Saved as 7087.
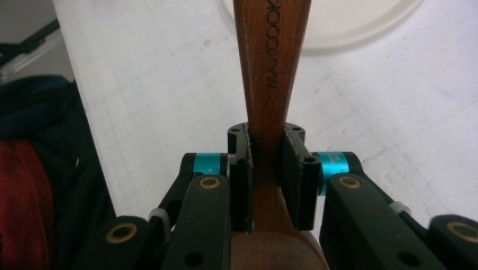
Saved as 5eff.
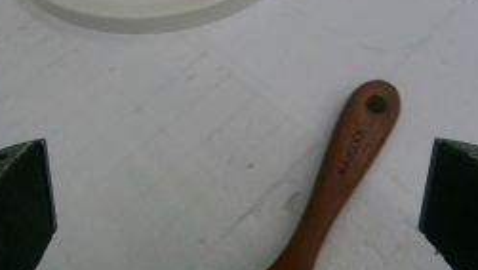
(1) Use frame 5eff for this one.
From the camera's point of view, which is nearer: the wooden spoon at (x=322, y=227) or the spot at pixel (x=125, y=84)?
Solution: Should be the wooden spoon at (x=322, y=227).
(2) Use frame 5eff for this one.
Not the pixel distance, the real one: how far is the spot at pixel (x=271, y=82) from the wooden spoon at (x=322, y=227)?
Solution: Close to 7.7 cm.
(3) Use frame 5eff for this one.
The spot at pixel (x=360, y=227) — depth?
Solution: Estimated at 17.3 cm.
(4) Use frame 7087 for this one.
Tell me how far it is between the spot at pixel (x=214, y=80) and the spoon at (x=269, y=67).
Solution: Estimated: 17.1 cm.
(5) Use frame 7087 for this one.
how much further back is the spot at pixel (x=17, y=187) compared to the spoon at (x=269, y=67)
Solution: The spot at pixel (x=17, y=187) is farther by 24.3 cm.
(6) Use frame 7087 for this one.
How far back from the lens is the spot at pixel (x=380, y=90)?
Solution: I'd estimate 20.0 cm.
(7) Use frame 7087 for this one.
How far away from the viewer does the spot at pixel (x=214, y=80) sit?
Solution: I'd estimate 24.3 cm.
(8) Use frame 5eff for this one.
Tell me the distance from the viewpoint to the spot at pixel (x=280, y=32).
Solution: 22.5 cm, roughly.
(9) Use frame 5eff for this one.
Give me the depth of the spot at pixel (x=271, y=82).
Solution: Somewhere near 21.0 cm.
